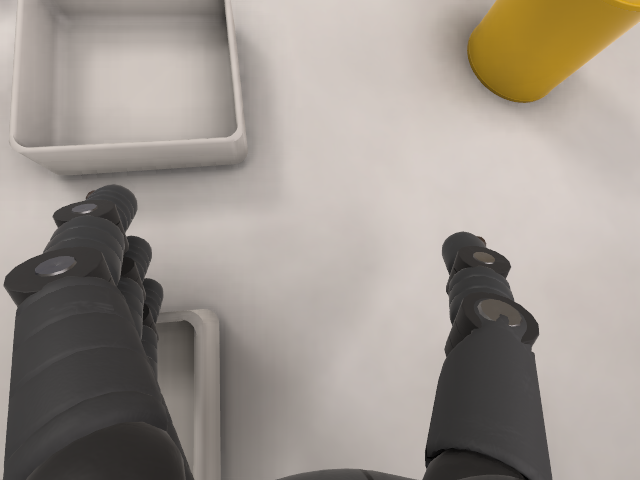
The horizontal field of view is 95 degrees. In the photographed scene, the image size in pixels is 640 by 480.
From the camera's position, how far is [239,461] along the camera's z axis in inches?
7.00

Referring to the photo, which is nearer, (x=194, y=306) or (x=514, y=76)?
(x=194, y=306)

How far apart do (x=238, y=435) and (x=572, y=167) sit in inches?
13.40

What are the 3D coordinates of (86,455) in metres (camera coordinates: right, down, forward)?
(-0.028, 0.026, 0.035)

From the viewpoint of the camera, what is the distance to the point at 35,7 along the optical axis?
193 millimetres

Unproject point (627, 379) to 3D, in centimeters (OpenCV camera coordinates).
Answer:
(23.6, 10.7, 22.5)

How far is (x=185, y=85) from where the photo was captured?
0.22m

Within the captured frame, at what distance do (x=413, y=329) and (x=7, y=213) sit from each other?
28.1 cm

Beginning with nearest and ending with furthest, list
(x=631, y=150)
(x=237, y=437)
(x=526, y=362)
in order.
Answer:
(x=526, y=362), (x=237, y=437), (x=631, y=150)

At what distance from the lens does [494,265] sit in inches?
4.43

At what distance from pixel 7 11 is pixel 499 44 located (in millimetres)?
377

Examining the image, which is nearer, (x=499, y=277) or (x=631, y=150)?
(x=499, y=277)

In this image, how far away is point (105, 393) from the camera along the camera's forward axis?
0.138ft

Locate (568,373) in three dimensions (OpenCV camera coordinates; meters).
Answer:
(0.186, 0.100, 0.219)

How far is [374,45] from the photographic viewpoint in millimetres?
257

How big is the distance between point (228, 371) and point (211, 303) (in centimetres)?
4.5

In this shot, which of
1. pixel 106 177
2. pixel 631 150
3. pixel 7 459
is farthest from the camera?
pixel 631 150

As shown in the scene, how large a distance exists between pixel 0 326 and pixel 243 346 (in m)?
0.14

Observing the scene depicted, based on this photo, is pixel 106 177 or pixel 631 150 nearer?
pixel 106 177

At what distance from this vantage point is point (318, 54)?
0.25 m

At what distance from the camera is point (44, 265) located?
65mm

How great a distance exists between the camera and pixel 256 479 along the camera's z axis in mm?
177
